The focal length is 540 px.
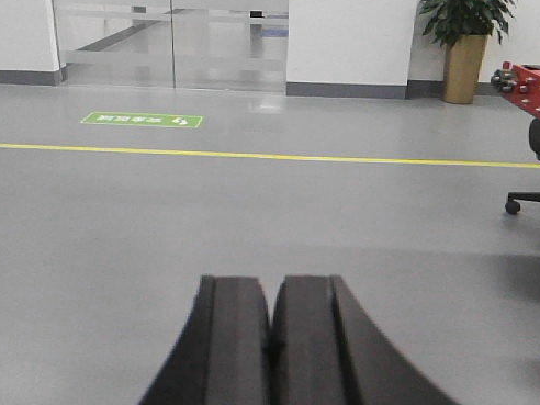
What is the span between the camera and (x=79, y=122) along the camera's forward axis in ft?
11.440

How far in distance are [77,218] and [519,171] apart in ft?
7.272

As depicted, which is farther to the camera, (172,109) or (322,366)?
(172,109)

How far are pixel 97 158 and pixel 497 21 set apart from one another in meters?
3.057

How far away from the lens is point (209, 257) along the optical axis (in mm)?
1981

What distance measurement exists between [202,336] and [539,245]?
2.314 metres

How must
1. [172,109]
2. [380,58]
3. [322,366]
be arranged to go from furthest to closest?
[380,58] → [172,109] → [322,366]

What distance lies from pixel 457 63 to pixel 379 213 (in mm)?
2329

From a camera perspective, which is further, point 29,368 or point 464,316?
point 464,316

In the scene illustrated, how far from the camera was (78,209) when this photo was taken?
2.323 m

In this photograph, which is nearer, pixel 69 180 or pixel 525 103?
pixel 525 103

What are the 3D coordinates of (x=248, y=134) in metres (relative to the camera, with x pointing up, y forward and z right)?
(0.425, 3.350, -0.132)

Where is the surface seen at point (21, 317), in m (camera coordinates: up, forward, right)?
(-0.340, 1.643, -0.736)

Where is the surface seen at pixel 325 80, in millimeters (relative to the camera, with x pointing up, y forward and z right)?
(982, 4302, 448)

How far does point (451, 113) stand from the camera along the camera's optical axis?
12.988 ft

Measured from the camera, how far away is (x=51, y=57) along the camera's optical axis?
4.285m

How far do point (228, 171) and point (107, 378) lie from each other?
4.879 ft

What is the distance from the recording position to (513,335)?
64.36 inches

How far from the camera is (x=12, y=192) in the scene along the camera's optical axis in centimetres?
245.4

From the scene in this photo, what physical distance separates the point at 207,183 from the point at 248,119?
3.786 feet

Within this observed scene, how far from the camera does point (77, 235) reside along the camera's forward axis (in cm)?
210.4

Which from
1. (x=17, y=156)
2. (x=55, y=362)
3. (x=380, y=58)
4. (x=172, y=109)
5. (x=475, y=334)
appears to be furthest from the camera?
(x=380, y=58)

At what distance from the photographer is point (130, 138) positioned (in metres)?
3.193
